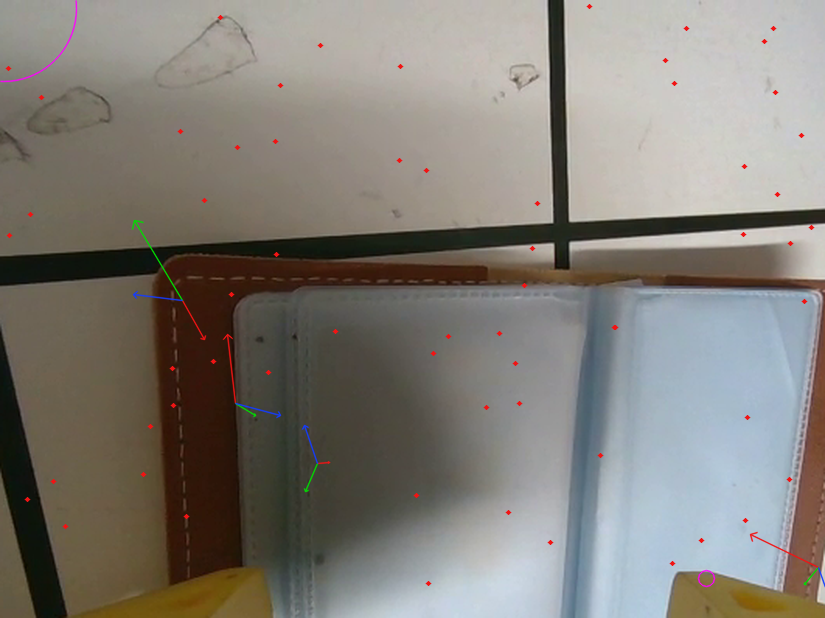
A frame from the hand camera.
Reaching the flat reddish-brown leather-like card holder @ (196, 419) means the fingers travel 4 cm to the left, 2 cm up and 1 cm forward.
